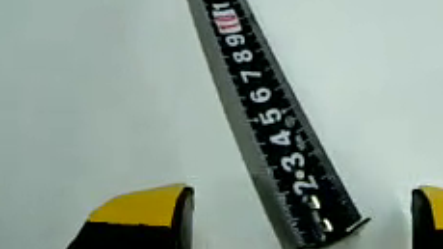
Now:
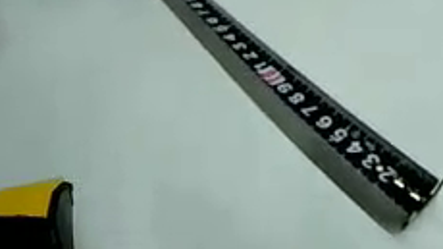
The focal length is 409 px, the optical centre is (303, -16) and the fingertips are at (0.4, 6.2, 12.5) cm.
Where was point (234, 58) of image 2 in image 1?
out of view
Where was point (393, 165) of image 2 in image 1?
[317, 176]
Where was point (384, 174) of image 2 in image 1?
[301, 184]
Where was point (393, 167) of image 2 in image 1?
[316, 179]
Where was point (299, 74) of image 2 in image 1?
[257, 26]
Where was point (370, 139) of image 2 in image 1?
[303, 134]
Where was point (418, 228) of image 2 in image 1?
out of view
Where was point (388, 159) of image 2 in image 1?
[313, 166]
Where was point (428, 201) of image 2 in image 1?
[342, 238]
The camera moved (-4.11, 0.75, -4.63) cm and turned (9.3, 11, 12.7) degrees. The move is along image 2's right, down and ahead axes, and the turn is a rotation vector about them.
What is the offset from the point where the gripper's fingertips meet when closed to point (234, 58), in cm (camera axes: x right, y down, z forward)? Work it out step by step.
In image 1: out of view, so can't triangulate
Depth ≈ 21.7 cm
Right of the camera ≈ -3.8 cm
Down from the camera ≈ 4.0 cm
Offset = (right, down, depth) - fingertips = (-3.8, 4.0, 21.7) - (0.4, 6.2, 12.5) = (-4.2, -2.2, 9.2) cm
Between the fingers? no
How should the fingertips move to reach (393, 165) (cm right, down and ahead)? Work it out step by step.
In image 1: (317, 176)
Lens distortion: large, but it has little effect on this depth
Without the rotation = (317, 176) rotated by (-9.3, -11, -12.7) degrees = (290, 265)
Disparity in x = 290 - 393 = -103 px
Pixels from centre = 290 - 303 = -13 px
Depth = (focal length * move right - pixels from centre * move ahead) / disparity = (409 * (-4.11) - (-13) * (-4.63)) / (-103) = (-1680.99 - 60.19) / (-103) = -1741.18 / (-103) = 16.9 cm
Right of the camera ≈ 4.1 cm
Down from the camera ≈ 8.1 cm
Offset = (right, down, depth) - fingertips = (4.1, 8.1, 16.9) - (0.4, 6.2, 12.5) = (3.7, 1.9, 4.4) cm
Between the fingers? no
